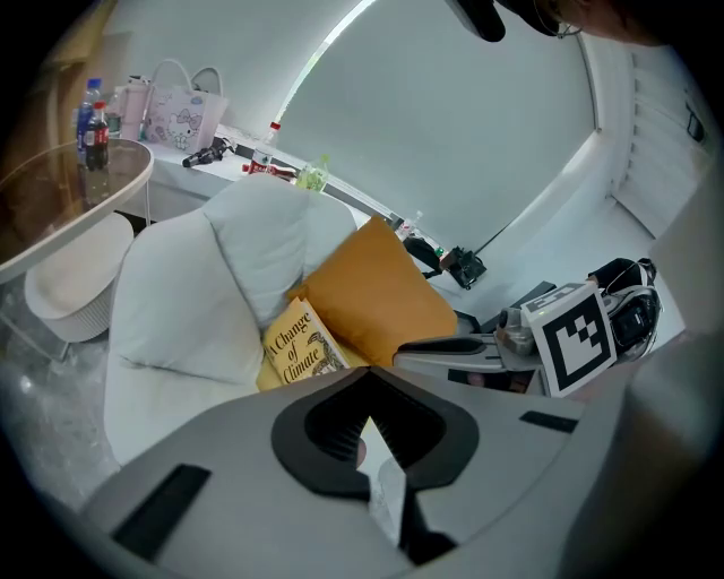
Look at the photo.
> camera to the spot at pixel (474, 218) distance pls
In cm, please.
Around 105.6 centimetres.
> Taking depth into account, what's the distance between the white pillow at (259, 243) and the spot at pixel (394, 169), in cm?
73.0 centimetres or so.
> For the white pillow at (259, 243) and the spot at pixel (394, 169), whose distance to the camera is larger?
I think the spot at pixel (394, 169).
> what is distance of the spot at pixel (287, 266) to the camera
In cm, please.
It's roughly 37.6 centimetres from the lens.
> What depth does the camera see the spot at pixel (463, 277) at, in cm?
Around 128.1 centimetres.
> nearer the camera? the spot at pixel (502, 253) or the spot at pixel (252, 179)
The spot at pixel (252, 179) is closer to the camera.
> How far is the spot at pixel (474, 218) located from the spot at pixel (463, 277), in cm?
It comes to 47.0 centimetres.
> Can you tell how far the spot at pixel (333, 305) is from the camera, in cm?
I'd estimate 38.5 centimetres.
